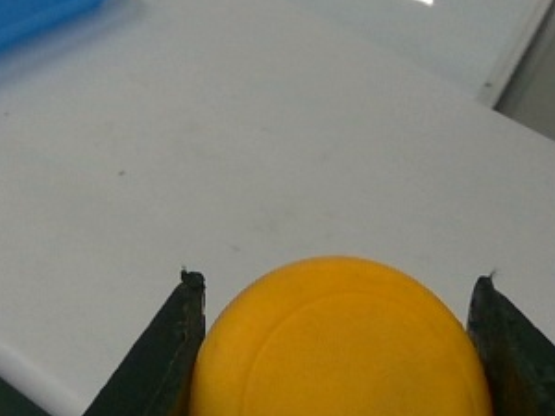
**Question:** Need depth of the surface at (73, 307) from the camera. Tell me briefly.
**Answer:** Along the camera's viewing axis, the surface at (73, 307) is 445 millimeters out.

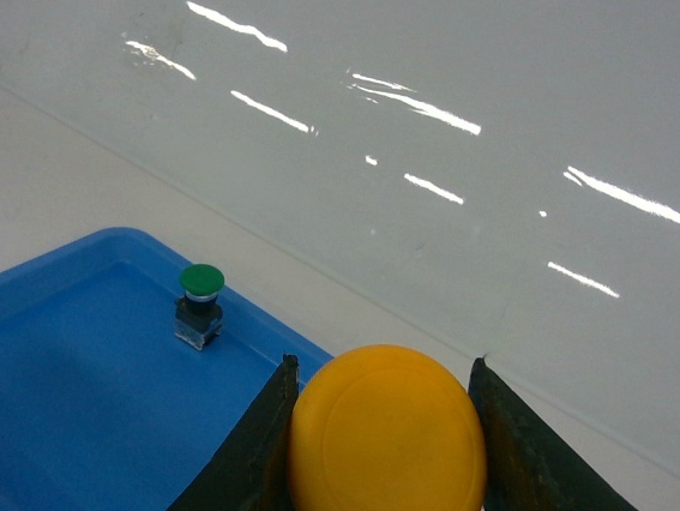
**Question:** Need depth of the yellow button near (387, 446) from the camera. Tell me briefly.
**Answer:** Along the camera's viewing axis, the yellow button near (387, 446) is 79 millimeters out.

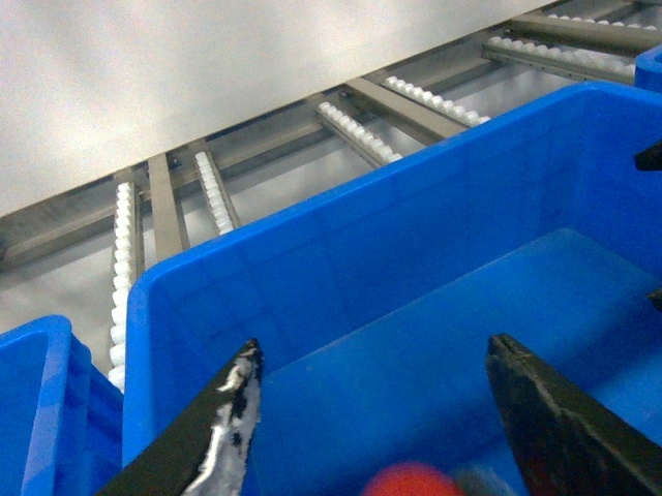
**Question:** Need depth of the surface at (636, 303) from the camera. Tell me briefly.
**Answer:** Along the camera's viewing axis, the surface at (636, 303) is 376 millimeters out.

